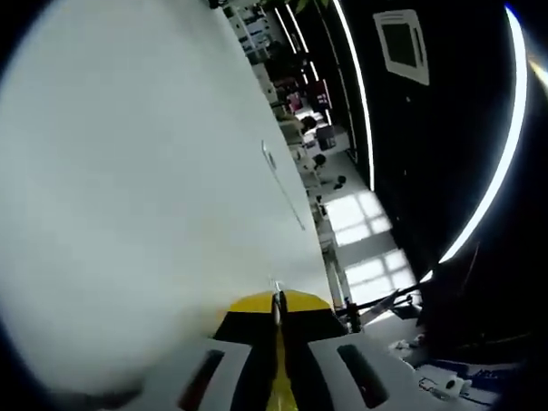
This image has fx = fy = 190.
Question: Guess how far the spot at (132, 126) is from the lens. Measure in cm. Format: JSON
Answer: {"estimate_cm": 7.0}

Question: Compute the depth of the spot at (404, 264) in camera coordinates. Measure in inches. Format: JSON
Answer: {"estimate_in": 161.0}

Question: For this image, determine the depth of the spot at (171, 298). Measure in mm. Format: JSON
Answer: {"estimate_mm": 69}

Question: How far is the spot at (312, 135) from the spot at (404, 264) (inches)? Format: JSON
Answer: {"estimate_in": 159.5}

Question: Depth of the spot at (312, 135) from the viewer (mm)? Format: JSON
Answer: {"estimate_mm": 3802}

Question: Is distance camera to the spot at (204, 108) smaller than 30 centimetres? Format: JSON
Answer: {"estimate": true}

